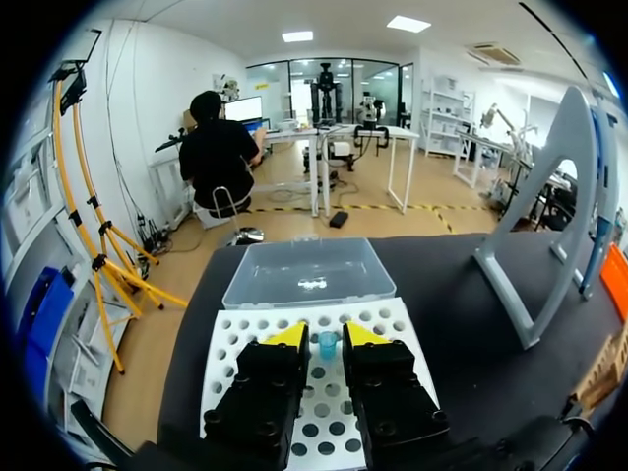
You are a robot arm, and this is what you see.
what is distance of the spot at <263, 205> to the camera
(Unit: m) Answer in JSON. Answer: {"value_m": 2.09}
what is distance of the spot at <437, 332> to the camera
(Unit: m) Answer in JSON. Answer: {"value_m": 0.16}
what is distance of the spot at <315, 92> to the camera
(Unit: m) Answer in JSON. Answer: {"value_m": 2.35}
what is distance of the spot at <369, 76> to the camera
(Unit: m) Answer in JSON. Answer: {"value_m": 4.08}
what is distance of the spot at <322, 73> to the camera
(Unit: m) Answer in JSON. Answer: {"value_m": 2.18}
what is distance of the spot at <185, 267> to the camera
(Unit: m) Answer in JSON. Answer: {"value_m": 1.40}
